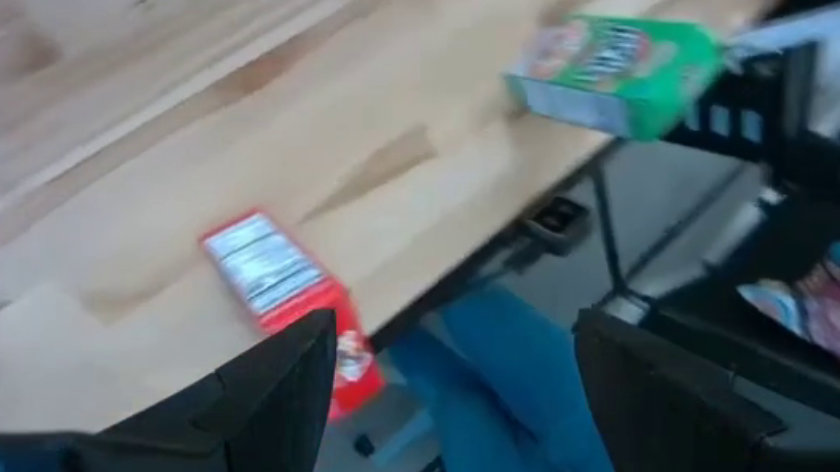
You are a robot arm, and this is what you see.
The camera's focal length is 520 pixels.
**find the forward offset of the loose red box at <286, 286> from the fingertips along the gripper's axis
A) 2.8 in B) 9.8 in C) 5.2 in**
C

**How far to the side of the end effector does the loose red box at <286, 286> lie?
A) right 2.9 in B) left 2.9 in**
B

